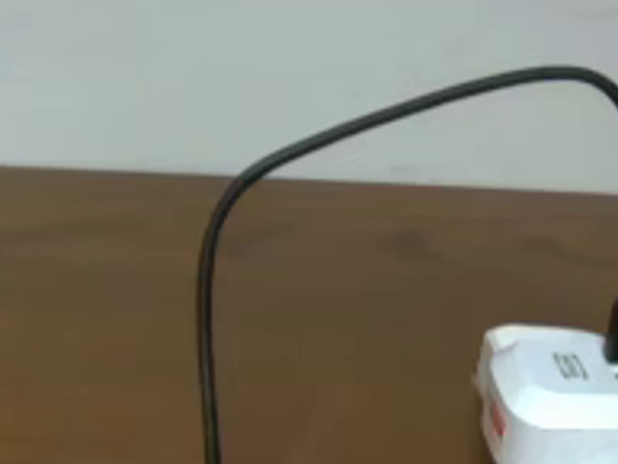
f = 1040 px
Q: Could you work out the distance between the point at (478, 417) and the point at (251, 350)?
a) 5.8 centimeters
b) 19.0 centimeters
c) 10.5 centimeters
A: c) 10.5 centimeters
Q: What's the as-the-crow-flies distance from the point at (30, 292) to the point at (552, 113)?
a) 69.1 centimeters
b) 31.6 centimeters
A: b) 31.6 centimeters
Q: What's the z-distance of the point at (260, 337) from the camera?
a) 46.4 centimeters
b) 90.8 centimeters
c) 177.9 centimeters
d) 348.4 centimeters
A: a) 46.4 centimeters
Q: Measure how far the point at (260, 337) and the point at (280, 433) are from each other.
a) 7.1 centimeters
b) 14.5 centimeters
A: a) 7.1 centimeters
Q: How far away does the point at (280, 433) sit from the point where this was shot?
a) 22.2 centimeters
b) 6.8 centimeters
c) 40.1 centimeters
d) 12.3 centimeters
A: c) 40.1 centimeters
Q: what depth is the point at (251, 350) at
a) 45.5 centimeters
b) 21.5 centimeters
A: a) 45.5 centimeters
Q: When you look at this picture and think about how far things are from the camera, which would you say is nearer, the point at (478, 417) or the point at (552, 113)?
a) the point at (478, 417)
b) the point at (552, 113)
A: a) the point at (478, 417)
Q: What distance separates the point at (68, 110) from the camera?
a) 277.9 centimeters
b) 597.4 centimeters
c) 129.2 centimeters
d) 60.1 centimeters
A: d) 60.1 centimeters
